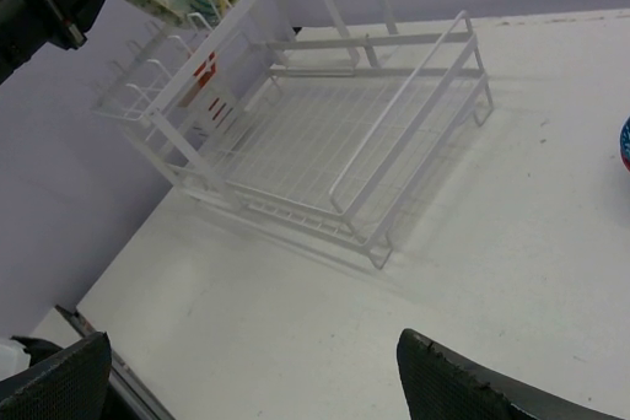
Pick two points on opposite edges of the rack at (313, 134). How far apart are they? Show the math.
Actual span ≈ 40.4 cm
Opposite edges: (146, 42), (441, 147)
Span in the image = √((441 - 146)² + (147 - 42)²) = 313 px
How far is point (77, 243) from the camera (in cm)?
86.8
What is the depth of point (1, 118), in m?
0.727
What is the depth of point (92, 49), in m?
0.772
